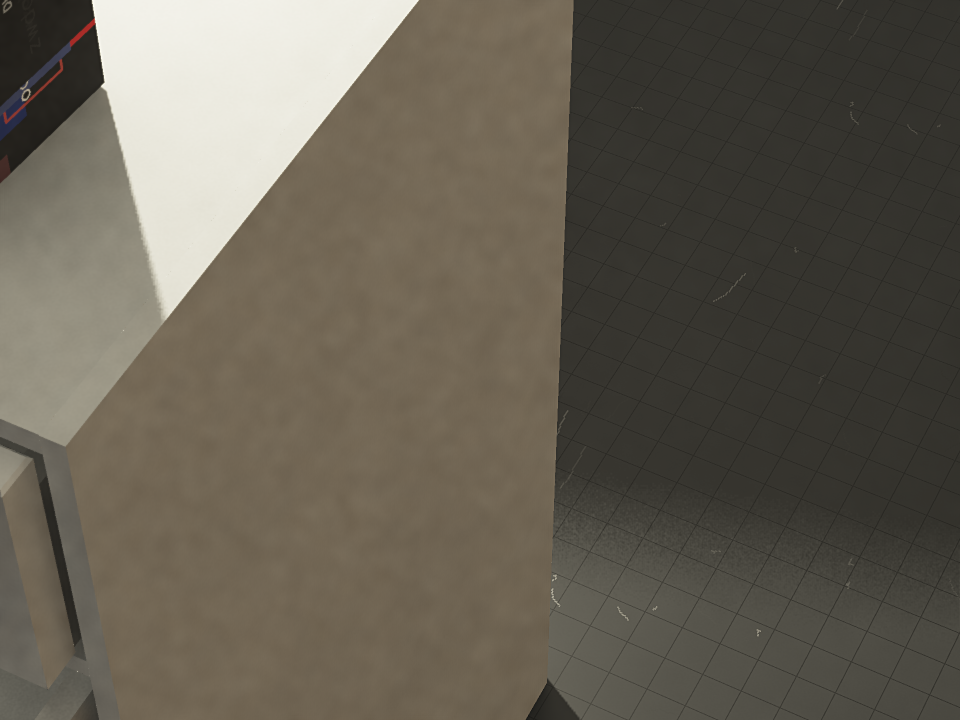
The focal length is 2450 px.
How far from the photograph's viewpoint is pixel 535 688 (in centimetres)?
99.0

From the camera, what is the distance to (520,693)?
3.182 ft

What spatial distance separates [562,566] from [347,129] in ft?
1.535

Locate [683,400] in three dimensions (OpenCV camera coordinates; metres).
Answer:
(0.092, 0.018, 1.104)

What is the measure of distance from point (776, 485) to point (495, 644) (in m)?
0.212

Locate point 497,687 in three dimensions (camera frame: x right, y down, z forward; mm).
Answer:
(7, 125, 933)

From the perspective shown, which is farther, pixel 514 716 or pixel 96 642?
pixel 514 716

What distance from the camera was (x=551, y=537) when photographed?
0.929 meters

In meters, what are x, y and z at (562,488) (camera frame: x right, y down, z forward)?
(0.036, 0.056, 1.071)

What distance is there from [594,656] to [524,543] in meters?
0.134

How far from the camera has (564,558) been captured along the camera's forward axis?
1046 mm

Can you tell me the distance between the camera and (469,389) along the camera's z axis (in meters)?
0.769

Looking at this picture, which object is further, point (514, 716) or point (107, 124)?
point (514, 716)

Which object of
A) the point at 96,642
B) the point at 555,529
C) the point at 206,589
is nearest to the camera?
the point at 96,642

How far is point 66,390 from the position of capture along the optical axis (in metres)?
0.533

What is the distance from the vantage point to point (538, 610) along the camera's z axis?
0.950 m

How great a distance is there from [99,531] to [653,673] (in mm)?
490

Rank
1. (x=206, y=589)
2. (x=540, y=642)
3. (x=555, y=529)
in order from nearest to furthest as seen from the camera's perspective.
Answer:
1. (x=206, y=589)
2. (x=540, y=642)
3. (x=555, y=529)

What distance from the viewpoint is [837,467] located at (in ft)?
3.540

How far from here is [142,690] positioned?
609mm

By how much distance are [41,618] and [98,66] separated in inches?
5.25

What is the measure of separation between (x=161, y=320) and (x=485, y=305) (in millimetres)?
221
